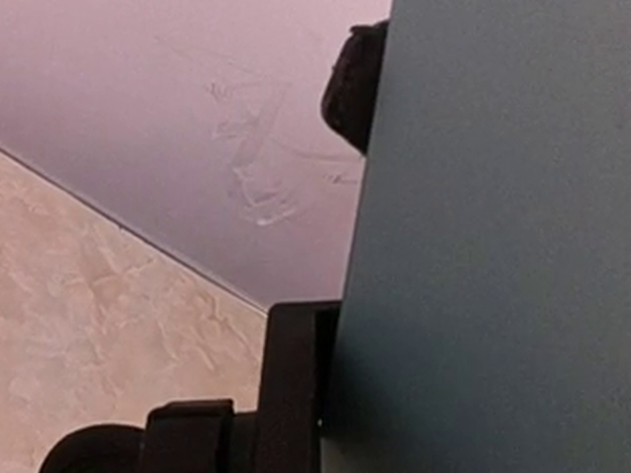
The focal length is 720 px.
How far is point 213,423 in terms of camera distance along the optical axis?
0.344 ft

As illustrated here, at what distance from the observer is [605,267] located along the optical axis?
7.3cm

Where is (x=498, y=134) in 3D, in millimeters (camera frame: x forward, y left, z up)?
(83, -22, 12)

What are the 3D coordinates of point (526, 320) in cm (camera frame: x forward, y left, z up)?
(8.4, -2.6, -1.0)

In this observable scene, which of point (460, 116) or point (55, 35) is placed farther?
point (55, 35)

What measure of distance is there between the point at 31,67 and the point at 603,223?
0.556m

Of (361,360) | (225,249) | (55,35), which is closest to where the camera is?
(361,360)

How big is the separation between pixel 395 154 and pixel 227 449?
1.98 inches

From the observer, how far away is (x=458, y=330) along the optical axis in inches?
3.71

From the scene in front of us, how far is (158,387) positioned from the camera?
0.415 metres

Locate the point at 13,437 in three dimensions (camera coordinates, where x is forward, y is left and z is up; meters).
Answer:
(0.320, 0.149, -0.096)

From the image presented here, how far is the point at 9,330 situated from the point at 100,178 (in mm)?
238

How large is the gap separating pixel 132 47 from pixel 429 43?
489 millimetres

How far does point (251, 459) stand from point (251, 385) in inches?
14.86

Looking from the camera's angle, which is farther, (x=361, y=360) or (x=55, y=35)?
(x=55, y=35)

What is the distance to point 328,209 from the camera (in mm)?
597

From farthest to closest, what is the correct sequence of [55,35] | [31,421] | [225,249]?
[225,249], [55,35], [31,421]

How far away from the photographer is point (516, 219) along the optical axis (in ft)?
0.272

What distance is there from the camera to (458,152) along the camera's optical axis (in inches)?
3.51

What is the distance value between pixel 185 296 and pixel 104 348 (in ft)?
0.330

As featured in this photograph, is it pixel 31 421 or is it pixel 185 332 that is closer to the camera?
pixel 31 421

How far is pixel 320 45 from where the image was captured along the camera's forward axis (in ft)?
1.743

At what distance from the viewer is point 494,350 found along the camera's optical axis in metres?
0.089
